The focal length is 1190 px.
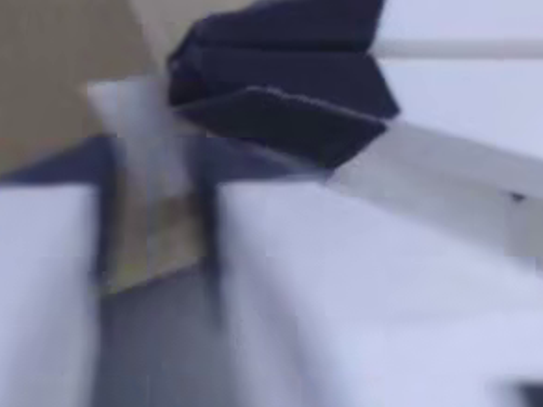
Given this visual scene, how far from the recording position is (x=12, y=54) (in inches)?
7.27

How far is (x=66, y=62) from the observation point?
0.590ft

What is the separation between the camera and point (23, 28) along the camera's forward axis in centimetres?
18.3

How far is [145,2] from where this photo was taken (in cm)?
17.6

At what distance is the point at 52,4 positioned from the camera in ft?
0.589
